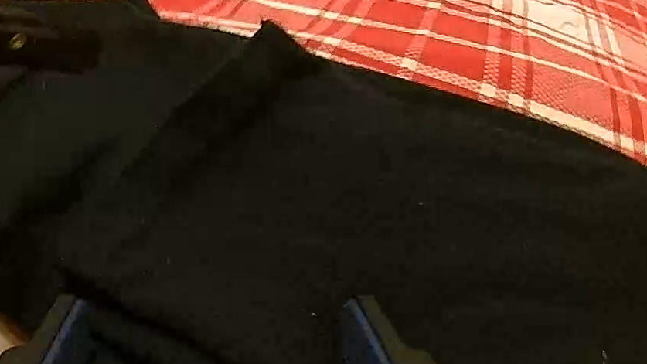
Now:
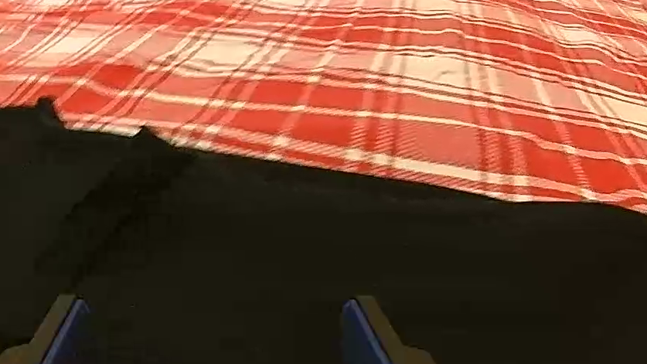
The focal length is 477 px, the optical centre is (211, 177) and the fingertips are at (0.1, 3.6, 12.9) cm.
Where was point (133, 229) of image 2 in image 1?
[247, 137]
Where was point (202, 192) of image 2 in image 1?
[324, 107]
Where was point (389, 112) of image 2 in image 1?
[518, 52]
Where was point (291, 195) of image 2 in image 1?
[423, 122]
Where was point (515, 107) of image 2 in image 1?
[636, 73]
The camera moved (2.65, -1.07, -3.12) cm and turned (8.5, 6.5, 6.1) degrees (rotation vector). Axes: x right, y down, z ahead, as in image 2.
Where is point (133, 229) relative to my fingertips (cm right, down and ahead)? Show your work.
In image 1: (247, 137)
Lens distortion: small
With the camera's turn undone = (247, 137) rotated by (-8.5, -6.5, -6.1) degrees = (192, 207)
Shift in x = 192 - 133 = 59 px
Pixels from centre = 192 - 211 = -19 px
Depth = (focal length * move right - pixels from centre * move ahead) / shift = (477 * 2.65 - (-19) * (-3.12)) / 59 = (1264.05 - 59.28) / 59 = 1204.77 / 59 = 20.4 cm
Right of the camera = (x - centre x) * depth / focal length = (133 - 211) * 20.4 / 477 = -3.3 cm
Down from the camera = (y - centre y) * depth / focal length = (229 - 177) * 20.4 / 477 = 2.2 cm
From the fingertips = (right, down, depth) - fingertips = (-3.3, 2.2, 20.4) - (0.1, 3.6, 12.9) = (-3.4, -1.4, 7.5) cm
Would the fingertips close on that exact spot? no
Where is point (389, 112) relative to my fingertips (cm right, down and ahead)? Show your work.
In image 1: (518, 52)
Lens distortion: too large to triangulate
Depth by eye ~ 26.3 cm
Right of the camera ~ 10.4 cm
Down from the camera ~ -3.8 cm
From the fingertips = (right, down, depth) - fingertips = (10.4, -3.8, 26.3) - (0.1, 3.6, 12.9) = (10.3, -7.4, 13.4) cm
Would the fingertips close on that exact spot? no
